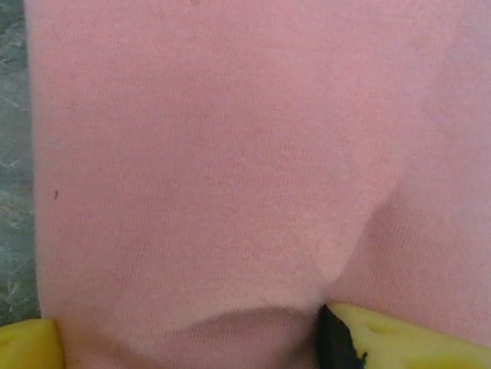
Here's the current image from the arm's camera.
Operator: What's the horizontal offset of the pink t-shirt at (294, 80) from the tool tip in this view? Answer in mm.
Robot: right by 24mm
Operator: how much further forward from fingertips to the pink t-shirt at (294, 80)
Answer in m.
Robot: approx. 0.030m
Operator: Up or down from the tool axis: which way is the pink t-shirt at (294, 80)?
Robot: up
